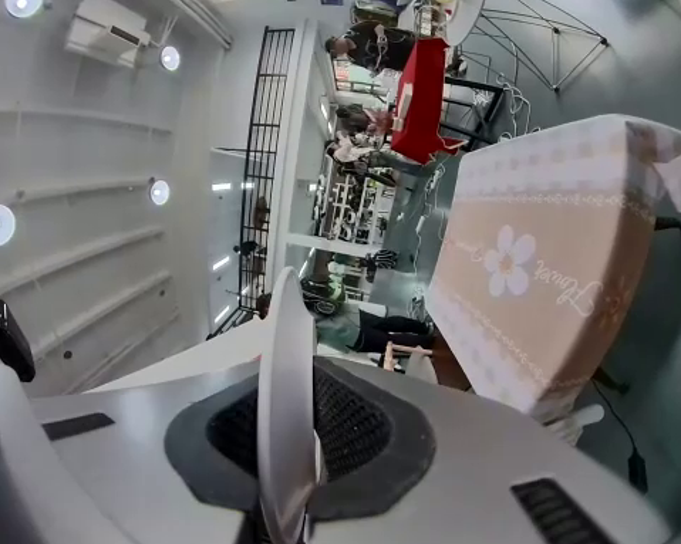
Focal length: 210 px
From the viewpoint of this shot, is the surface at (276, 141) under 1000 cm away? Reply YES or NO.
YES.
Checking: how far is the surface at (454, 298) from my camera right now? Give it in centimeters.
Approximately 68.6 cm.
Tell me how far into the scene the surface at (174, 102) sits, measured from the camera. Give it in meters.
Approximately 3.497 m.
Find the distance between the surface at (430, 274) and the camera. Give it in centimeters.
Approximately 231.5 cm.
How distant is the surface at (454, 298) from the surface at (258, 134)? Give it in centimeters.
Approximately 525.5 cm.
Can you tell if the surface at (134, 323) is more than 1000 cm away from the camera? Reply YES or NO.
NO.
